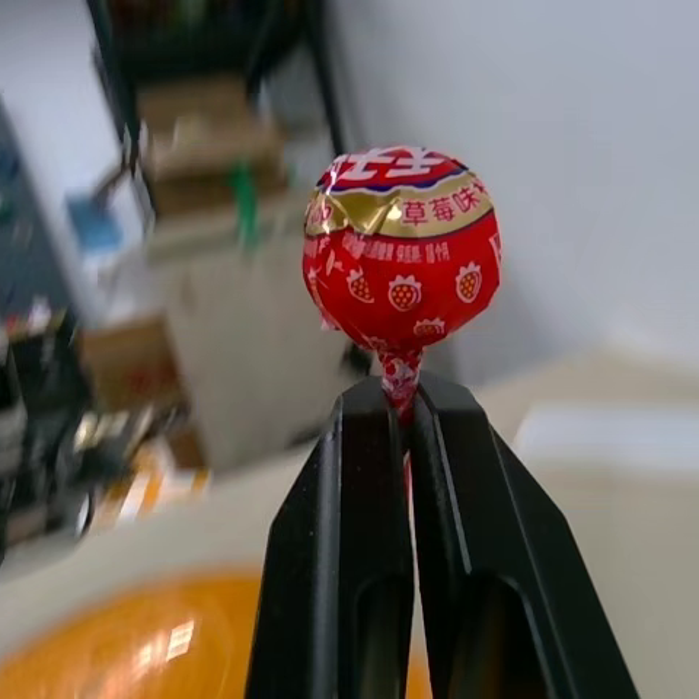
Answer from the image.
Operator: Quick one: is the red lollipop located at column 402, row 270 under 2 cm wide? Write 1 for yes and 0 for no.
Robot: 0
Operator: How far does the red lollipop located at column 402, row 270 lie from the point of view of this shot?
Robot: around 7.6 cm
